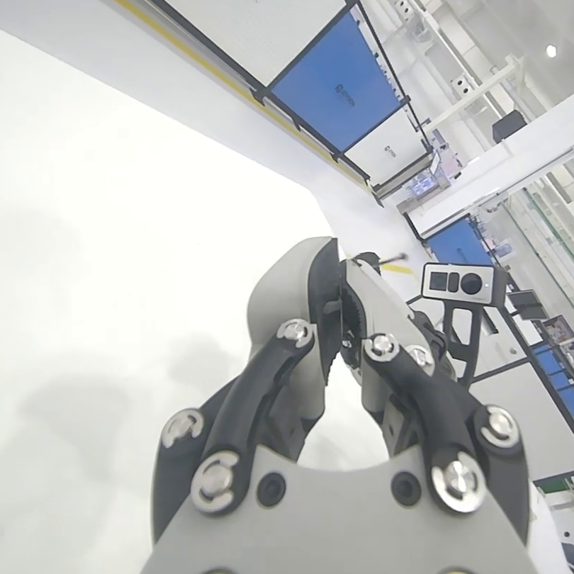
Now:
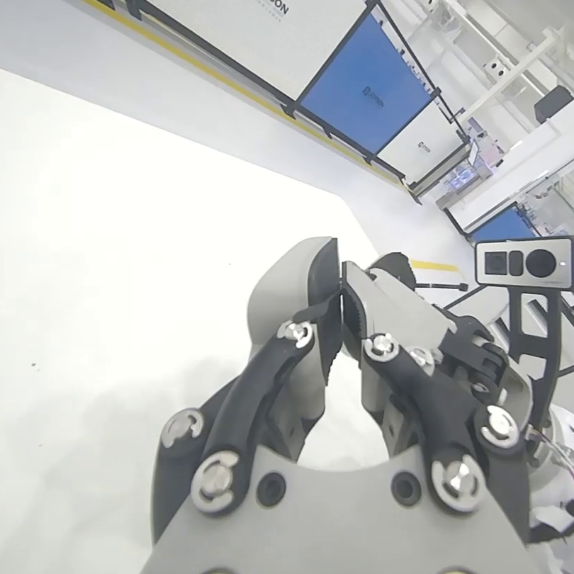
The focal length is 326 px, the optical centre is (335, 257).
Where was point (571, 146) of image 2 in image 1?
[520, 167]
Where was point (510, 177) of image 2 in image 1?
[466, 190]
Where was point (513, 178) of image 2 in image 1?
[468, 191]
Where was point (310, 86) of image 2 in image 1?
[282, 74]
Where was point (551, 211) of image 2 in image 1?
[499, 225]
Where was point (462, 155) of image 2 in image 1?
[424, 164]
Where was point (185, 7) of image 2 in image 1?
out of view
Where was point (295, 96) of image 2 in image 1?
[266, 82]
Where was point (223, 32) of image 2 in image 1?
[195, 4]
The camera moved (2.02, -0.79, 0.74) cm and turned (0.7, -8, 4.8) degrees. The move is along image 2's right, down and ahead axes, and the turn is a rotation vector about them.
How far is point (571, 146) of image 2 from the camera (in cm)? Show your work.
Same point in image 1: (520, 167)
Lens distortion: small
Without the rotation = (520, 167) rotated by (-0.7, 8, -4.8) degrees = (576, 144)
Parallax in x = 576 - 571 = 5 px, too small to triangulate
Estimated depth ≈ 258.1 cm
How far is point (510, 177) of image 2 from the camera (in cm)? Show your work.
Same point in image 1: (466, 190)
Lens distortion: small
Without the rotation = (466, 190) rotated by (-0.7, 8, -4.8) degrees = (515, 176)
Parallax in x = 515 - 510 = 5 px, too small to triangulate
Estimated depth ≈ 297.7 cm
